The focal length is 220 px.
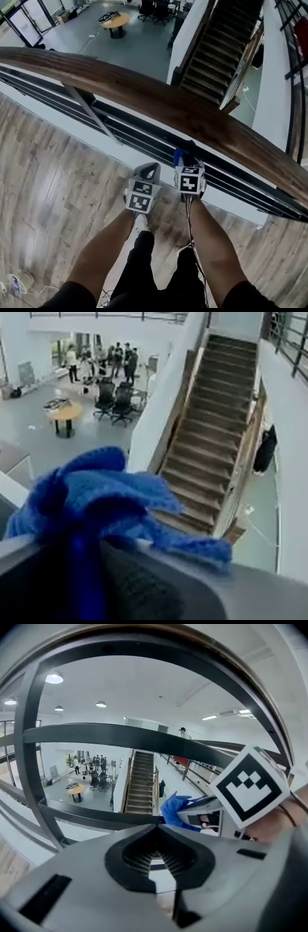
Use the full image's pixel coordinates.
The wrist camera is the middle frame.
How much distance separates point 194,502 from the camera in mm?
4143

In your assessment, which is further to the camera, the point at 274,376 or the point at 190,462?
the point at 190,462

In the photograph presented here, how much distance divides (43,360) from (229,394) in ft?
25.454

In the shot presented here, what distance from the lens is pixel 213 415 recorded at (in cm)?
458.2

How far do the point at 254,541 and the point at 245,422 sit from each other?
2.329m

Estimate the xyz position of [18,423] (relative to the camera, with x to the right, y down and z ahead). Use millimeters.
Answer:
(-4166, -1259, 5749)

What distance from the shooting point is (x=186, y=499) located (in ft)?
13.680

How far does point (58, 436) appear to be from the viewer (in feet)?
18.573

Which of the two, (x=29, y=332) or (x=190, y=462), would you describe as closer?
(x=190, y=462)

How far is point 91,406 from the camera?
7.216 metres

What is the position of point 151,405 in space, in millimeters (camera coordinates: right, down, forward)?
(-5, -762, 2726)

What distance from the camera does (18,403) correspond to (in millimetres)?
6611

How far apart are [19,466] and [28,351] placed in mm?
6221

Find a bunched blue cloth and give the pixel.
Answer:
(89,498)

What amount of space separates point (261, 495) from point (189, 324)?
3968 mm

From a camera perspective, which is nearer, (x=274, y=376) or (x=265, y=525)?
(x=274, y=376)

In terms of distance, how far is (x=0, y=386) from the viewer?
6470 millimetres

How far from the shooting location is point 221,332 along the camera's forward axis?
5.189 metres
